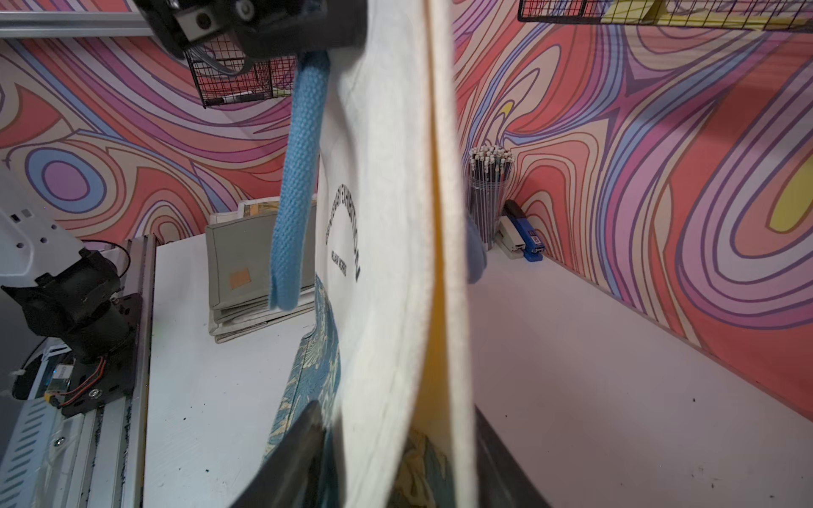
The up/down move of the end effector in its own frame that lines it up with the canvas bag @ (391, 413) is 2.6 cm up.
